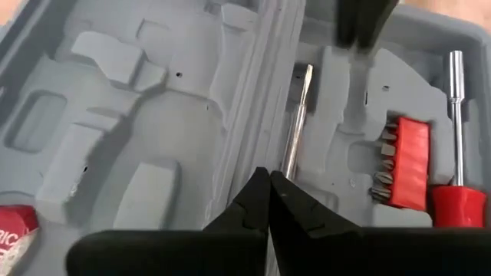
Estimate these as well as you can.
Where is the thin metal shaft at x=295, y=118 left-right relative to the gripper fingers, and how far in cm?
1.6 to the right
what sideways move puts the gripper in line with the red-handled driver at x=456, y=146 in cm?
11.2 to the right
On which side, left or right, of the fingers is the red bit holder at x=410, y=170?
right
